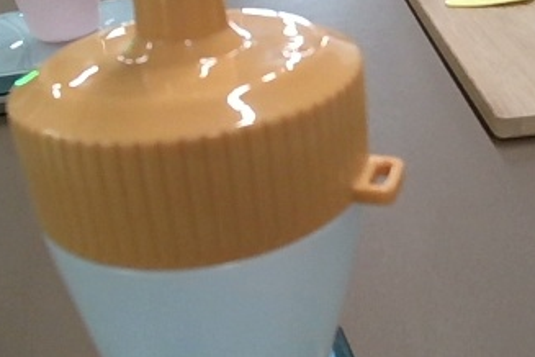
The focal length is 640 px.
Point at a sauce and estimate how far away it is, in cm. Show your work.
Pixel: (192, 228)
Opposite edges: (36, 205), (363, 85)
Size in pixels = √((363 − 36)² + (205 − 85)²) = 348 px
True size ≈ 4.7 cm
Depth = focal length × true size / size in pixels = 640 × 4.7 / 348 = 8.6 cm
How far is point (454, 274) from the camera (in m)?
0.312
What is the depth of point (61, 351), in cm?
29.2
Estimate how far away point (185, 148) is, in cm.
7.5
